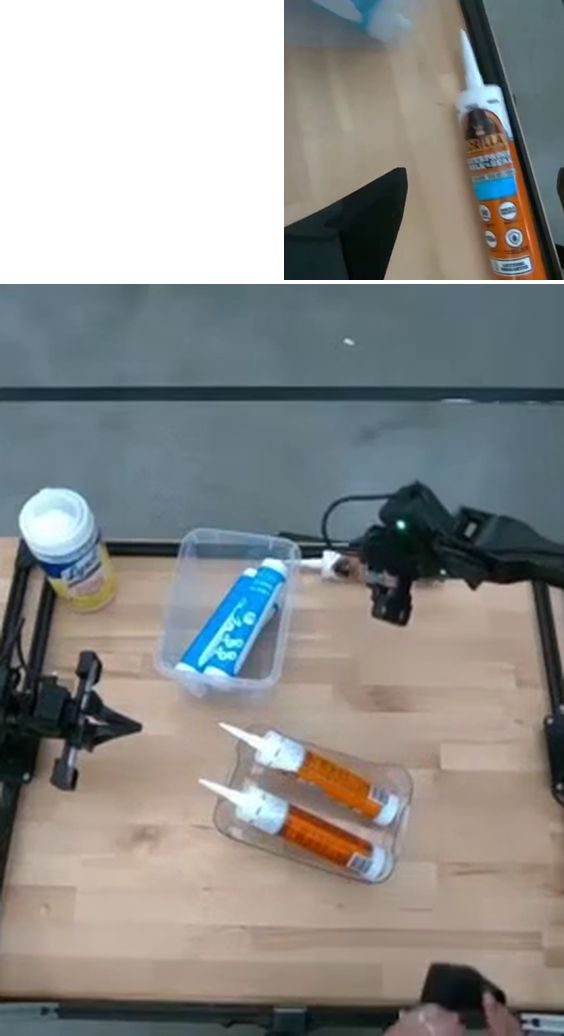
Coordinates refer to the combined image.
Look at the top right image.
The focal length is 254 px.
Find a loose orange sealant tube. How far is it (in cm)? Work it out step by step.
Pixel: (495, 206)
Edge pixels: (467, 164), (516, 151)
Size in the image = sqrt((516 - 467)**2 + (164 - 151)**2) = 51 px
Real size ~ 4.8 cm
Depth = focal length * real size / size in the image = 254 * 4.8 / 51 = 23.9 cm
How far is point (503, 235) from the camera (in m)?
0.227
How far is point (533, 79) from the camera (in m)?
1.355
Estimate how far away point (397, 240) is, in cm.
22.9
